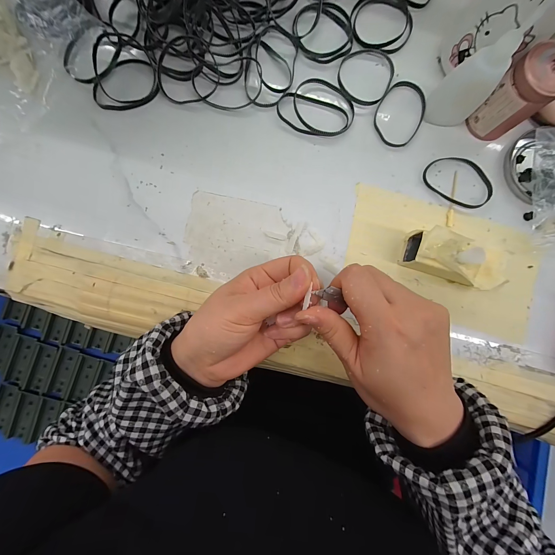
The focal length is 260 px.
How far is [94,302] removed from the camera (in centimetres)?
24.7

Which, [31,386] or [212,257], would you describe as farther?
[31,386]

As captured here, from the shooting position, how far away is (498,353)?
0.846 ft

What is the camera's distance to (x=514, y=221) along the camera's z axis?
261 mm

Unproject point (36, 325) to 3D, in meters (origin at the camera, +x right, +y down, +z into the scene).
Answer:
(-0.491, 0.098, 0.524)

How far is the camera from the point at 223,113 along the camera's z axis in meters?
0.26

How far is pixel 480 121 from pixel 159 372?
368 millimetres

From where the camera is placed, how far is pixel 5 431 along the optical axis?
1.686ft

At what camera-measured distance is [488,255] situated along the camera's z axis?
0.751 feet

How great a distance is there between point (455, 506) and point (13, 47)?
53.1cm

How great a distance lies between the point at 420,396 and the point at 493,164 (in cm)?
25.8

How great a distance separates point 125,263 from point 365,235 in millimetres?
244

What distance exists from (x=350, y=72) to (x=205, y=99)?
152mm

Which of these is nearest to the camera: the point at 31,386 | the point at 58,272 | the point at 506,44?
the point at 506,44

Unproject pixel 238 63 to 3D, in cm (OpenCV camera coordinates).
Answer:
(-4.0, -21.8, 26.4)

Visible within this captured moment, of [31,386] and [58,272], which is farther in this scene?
[31,386]

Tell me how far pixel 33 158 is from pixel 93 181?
62 millimetres

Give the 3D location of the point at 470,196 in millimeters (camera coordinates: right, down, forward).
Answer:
(199, -84, 266)

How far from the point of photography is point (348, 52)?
10.51 inches

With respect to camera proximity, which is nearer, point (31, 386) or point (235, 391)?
point (235, 391)

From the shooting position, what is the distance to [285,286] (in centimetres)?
17.5

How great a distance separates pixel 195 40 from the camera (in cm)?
25.7

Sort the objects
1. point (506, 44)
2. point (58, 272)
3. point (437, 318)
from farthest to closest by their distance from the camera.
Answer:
point (58, 272), point (506, 44), point (437, 318)
